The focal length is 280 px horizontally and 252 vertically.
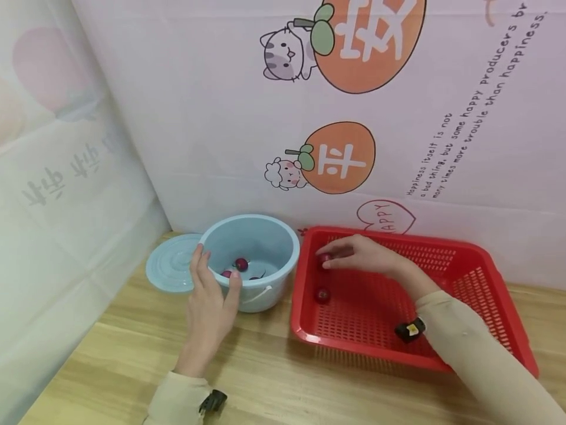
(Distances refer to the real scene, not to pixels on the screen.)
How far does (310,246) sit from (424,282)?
0.211 metres

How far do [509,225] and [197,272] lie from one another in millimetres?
562

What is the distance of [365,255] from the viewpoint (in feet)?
1.631

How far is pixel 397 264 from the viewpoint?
0.468 m

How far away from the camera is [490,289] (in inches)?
20.69

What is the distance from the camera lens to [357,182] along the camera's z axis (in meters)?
0.532

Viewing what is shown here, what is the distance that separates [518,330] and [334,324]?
10.99 inches

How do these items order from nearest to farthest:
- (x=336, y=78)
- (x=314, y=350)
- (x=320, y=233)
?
(x=336, y=78), (x=314, y=350), (x=320, y=233)

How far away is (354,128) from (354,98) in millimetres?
51

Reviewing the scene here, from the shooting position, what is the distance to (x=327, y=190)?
56.1 centimetres

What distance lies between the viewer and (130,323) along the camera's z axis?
55.5 cm

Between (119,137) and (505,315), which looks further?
(119,137)

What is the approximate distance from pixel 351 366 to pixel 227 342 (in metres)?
0.231

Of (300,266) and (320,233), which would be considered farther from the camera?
(320,233)

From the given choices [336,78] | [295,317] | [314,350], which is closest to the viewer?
[336,78]

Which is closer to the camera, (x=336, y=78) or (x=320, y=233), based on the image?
(x=336, y=78)

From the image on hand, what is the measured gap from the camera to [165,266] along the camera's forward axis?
65.6cm

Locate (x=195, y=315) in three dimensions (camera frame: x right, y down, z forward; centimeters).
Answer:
(-14.3, 18.5, 44.4)

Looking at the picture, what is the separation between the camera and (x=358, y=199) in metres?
0.565

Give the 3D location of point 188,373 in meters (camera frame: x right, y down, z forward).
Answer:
(-0.135, 0.256, 0.391)

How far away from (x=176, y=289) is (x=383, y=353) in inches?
16.80

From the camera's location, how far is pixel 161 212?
0.730 metres

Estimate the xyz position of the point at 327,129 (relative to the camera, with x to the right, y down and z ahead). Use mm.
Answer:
(71, -151, 469)
